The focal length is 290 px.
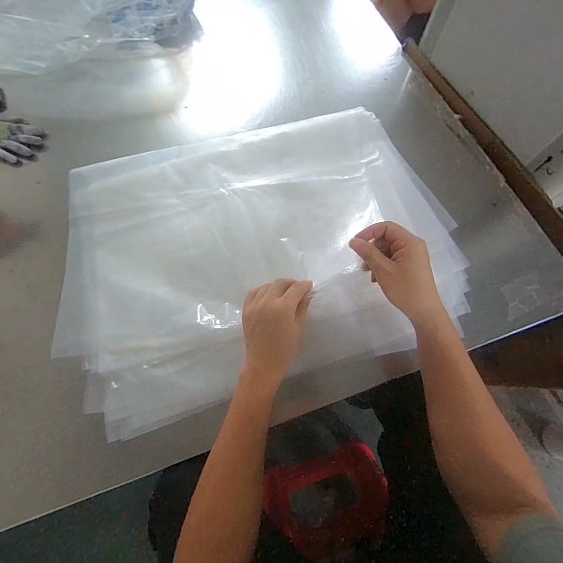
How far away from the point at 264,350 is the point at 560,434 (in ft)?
4.608

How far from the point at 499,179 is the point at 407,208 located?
207 millimetres

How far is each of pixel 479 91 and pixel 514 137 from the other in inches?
5.11

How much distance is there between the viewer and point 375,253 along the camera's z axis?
36.1cm

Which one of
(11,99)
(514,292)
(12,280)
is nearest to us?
(514,292)

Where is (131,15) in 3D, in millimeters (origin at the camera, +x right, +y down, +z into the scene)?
(-394, -701, 732)

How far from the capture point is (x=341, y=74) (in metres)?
0.657

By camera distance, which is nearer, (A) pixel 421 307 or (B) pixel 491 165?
(A) pixel 421 307

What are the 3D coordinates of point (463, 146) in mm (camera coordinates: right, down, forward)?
(372, -278, 585)

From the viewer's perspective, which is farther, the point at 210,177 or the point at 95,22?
the point at 95,22

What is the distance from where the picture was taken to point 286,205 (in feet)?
1.746

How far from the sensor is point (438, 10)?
60.4 centimetres

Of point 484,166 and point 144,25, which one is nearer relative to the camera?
point 484,166

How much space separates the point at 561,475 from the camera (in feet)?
3.750

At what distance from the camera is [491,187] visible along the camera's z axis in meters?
0.545

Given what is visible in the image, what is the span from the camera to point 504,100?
1.782 feet

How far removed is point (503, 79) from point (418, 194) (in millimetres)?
276

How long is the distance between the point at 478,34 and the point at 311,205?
47.5cm

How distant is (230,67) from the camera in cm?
79.4

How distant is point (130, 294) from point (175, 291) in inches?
2.96

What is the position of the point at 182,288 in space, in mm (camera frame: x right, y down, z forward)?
(-168, 12, 493)

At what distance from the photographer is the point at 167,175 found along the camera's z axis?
564 millimetres

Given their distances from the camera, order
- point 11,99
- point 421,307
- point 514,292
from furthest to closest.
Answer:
point 11,99
point 514,292
point 421,307
